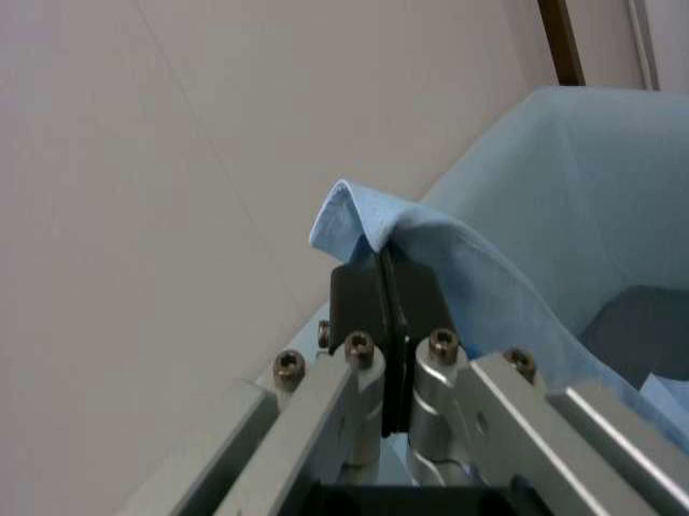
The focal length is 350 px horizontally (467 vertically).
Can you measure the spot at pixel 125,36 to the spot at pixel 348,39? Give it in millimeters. Roughly 351 millimeters.
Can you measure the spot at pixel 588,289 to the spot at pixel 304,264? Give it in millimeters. Roughly 623 millimeters.
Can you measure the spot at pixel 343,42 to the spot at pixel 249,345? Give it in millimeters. Roughly 429 millimeters.
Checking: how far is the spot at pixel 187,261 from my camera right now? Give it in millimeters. Around 516 millimeters.
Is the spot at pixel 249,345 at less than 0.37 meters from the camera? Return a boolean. False
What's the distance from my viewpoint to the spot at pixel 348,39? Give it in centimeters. Close to 62.2 centimeters.
